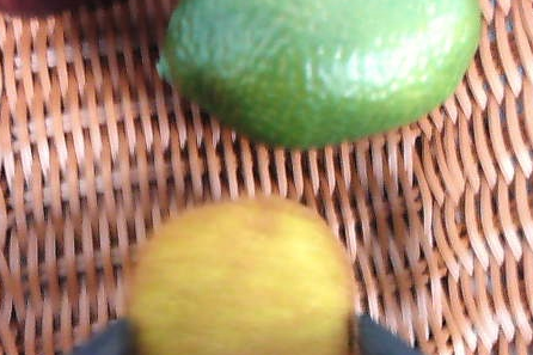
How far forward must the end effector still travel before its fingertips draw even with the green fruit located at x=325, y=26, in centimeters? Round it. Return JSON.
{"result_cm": 3}
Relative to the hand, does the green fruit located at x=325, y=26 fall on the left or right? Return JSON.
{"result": "right"}
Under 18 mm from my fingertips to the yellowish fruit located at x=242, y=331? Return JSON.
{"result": true}
